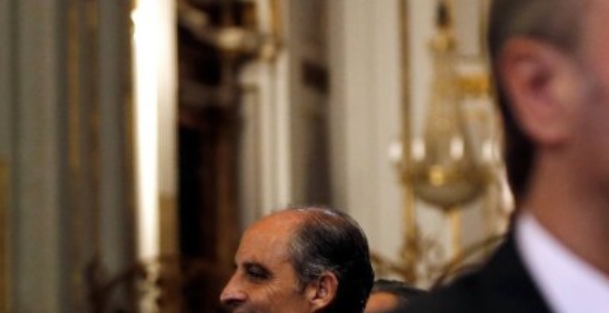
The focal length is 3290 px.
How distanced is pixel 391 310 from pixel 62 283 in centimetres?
1425

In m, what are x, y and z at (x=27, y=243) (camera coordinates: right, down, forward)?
(-1.42, 0.44, 16.90)

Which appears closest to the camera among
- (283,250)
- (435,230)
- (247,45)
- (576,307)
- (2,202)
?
(576,307)

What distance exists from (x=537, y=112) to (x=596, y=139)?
0.27ft

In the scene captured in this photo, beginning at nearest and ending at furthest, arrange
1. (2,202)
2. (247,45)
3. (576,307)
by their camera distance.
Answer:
(576,307) → (2,202) → (247,45)

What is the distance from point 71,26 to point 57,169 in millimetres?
844

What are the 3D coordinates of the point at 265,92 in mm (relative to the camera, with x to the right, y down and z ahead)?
(-308, -504, 25927)

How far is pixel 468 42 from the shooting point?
31.0 meters

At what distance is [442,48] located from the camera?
26438 mm

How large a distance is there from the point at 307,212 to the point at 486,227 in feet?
75.9

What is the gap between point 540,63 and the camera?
9.62ft

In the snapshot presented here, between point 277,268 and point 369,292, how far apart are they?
26 centimetres

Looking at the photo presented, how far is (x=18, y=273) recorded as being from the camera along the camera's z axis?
16929 mm

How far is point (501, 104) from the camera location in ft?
9.92

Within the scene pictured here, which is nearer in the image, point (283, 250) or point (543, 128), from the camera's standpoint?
point (543, 128)

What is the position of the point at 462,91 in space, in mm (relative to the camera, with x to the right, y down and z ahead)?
(1383, -573, 28803)

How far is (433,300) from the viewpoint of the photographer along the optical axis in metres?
2.96

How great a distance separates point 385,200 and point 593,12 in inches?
1068

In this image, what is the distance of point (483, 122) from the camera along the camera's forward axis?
3085 centimetres

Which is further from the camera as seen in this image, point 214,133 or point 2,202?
point 214,133

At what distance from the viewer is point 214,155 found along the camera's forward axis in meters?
25.5

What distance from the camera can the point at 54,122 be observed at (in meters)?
17.0
